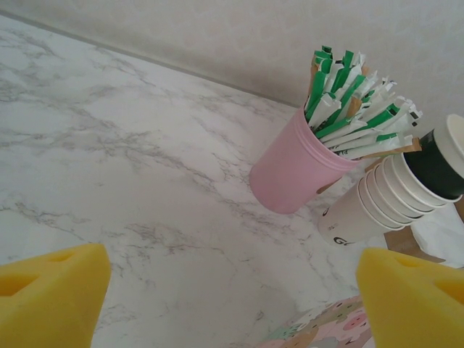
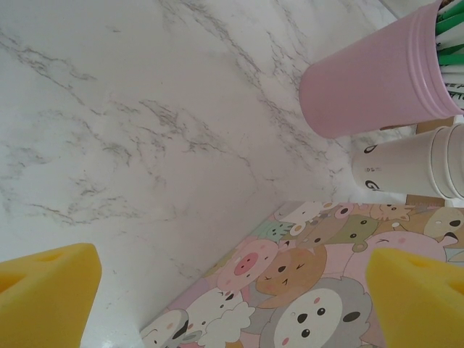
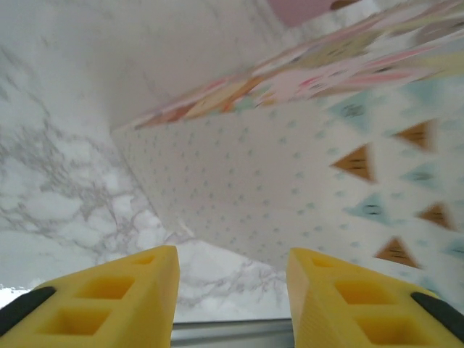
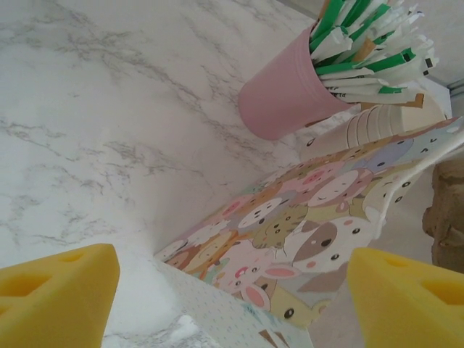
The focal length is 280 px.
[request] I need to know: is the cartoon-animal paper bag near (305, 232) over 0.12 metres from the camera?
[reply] yes
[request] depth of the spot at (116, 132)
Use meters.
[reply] 0.351 metres
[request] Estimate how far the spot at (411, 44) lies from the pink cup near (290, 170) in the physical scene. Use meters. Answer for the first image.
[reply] 0.394 metres
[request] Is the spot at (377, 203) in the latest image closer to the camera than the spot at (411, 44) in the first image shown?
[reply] yes
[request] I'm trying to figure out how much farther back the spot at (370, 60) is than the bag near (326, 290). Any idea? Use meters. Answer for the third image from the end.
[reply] 0.110 metres
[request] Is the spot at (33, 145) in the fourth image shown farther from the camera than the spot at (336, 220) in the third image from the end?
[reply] yes
